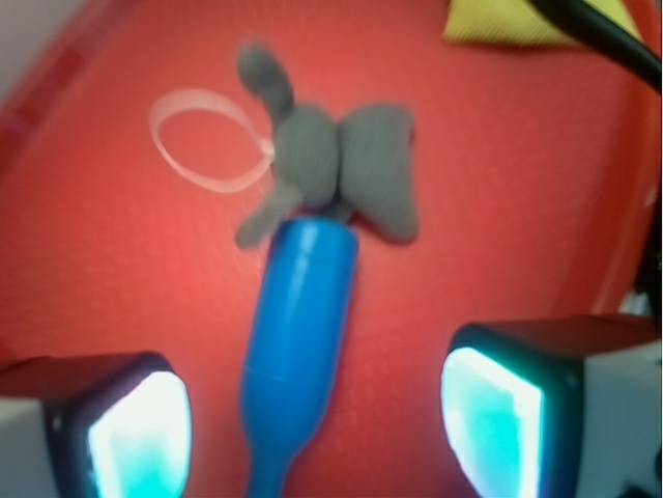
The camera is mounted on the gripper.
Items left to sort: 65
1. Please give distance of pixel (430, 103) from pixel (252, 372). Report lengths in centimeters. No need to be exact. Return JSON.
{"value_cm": 14}
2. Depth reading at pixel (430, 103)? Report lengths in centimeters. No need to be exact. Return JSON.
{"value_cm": 15}
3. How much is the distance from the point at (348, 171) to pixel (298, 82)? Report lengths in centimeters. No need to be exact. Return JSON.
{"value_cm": 7}
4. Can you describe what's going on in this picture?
A small grey soft toy with a loop of pale string lies on a red textured surface, next to a smooth blue object that narrows toward one end. Two gripper fingers with glowing blue-green pads reach in from the lower corners. Part of something yellow and a black cable-like shape show at the top right.
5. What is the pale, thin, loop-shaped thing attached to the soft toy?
It looks like a loop of string or ribbon for hanging the toy.
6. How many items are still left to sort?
65 items
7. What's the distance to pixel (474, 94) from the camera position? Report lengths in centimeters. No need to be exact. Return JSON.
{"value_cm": 15}
